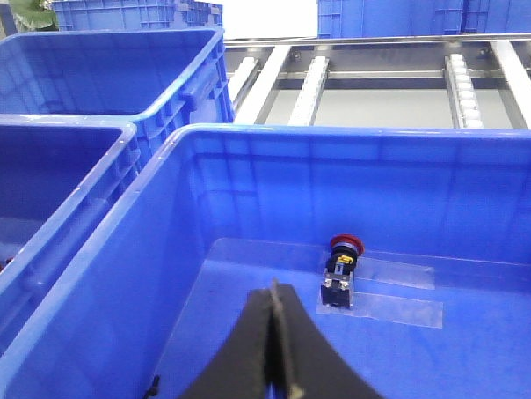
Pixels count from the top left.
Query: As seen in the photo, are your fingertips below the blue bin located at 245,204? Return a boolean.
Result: true
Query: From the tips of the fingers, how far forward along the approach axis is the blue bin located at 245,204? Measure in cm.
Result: 37.7
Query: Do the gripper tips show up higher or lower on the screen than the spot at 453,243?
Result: lower
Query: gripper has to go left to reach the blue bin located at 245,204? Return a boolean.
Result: true
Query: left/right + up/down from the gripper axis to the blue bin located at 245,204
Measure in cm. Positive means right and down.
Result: -2.7, 11.1
